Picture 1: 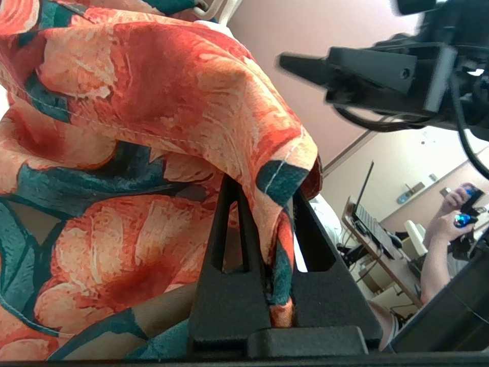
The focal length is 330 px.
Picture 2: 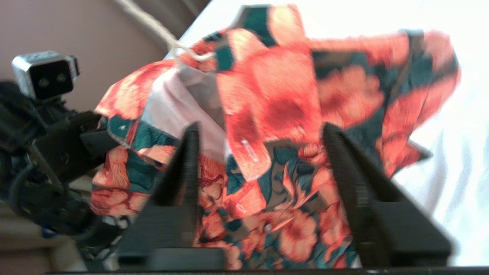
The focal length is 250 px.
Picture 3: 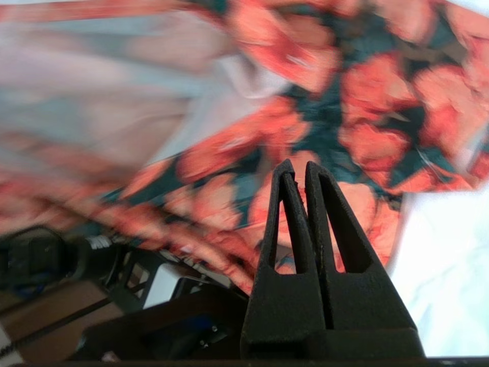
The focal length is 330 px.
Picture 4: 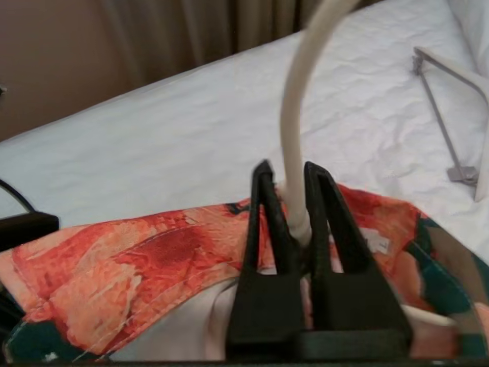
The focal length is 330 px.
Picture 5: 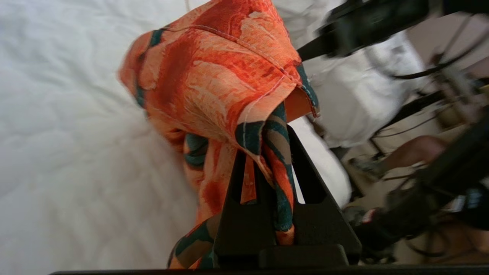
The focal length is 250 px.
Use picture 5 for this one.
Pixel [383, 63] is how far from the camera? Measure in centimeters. ~119.5 centimeters.
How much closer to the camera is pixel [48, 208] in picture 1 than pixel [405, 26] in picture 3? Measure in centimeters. 11.8 centimeters.
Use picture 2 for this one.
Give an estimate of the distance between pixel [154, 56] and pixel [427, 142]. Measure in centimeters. ~145.6 centimeters.
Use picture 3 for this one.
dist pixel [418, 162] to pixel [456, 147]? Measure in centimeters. ~3.3 centimeters.
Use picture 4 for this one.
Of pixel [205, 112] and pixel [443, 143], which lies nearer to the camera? Pixel [443, 143].
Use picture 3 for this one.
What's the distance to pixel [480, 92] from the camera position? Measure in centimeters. ~24.5 centimeters.
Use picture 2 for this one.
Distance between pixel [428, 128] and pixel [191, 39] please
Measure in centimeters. ~72.8 centimeters.
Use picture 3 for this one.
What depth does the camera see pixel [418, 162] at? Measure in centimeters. ~28.7 centimeters.
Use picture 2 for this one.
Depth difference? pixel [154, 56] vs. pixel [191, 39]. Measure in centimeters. ~64.1 centimeters.
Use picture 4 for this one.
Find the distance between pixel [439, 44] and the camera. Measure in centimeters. ~69.0 centimeters.
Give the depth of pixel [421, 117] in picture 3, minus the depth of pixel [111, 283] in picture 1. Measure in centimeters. 13.3 centimeters.
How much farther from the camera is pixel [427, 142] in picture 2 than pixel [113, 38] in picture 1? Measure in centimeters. 28.3 centimeters.
